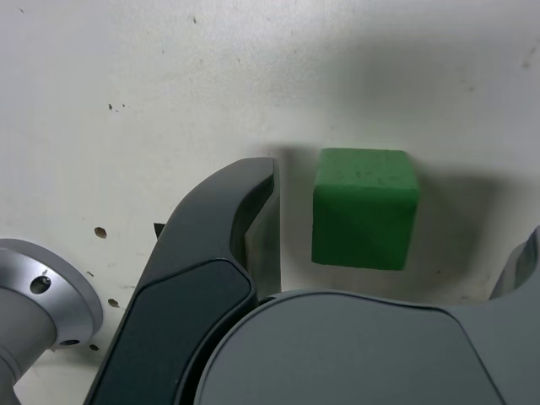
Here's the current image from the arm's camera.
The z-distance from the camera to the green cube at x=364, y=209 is 0.12 meters.
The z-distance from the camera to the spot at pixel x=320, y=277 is 0.19 meters.
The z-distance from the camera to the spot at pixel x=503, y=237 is 0.16 meters.
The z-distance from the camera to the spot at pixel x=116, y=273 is 0.23 meters.
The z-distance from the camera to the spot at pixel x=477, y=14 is 0.12 meters.
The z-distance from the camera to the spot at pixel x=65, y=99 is 0.17 meters.
